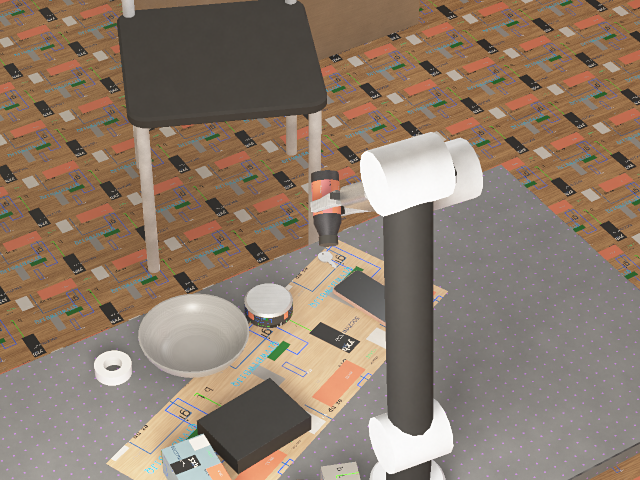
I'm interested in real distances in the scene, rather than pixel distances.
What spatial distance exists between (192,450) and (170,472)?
0.158 ft

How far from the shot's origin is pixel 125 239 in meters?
3.927

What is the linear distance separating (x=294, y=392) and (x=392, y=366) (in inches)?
15.68

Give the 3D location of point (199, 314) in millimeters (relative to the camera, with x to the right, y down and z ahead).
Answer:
(-210, 130, 2856)

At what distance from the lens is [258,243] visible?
3.920 metres

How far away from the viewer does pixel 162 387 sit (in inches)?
108.51

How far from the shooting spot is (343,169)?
162.40 inches

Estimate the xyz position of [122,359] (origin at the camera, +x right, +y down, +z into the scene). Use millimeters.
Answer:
(-334, 202, 2777)

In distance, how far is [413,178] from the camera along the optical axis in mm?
2170

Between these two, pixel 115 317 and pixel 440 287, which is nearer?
pixel 440 287

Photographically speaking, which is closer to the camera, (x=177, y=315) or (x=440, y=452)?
(x=440, y=452)

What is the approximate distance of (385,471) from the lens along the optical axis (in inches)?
101.62

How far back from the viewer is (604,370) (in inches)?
109.94

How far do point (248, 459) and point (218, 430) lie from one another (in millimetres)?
71

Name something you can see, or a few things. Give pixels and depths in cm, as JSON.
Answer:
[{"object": "can", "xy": [268, 305], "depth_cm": 285.2}]

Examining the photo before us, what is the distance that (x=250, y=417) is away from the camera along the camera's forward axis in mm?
2662

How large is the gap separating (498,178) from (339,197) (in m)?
0.759
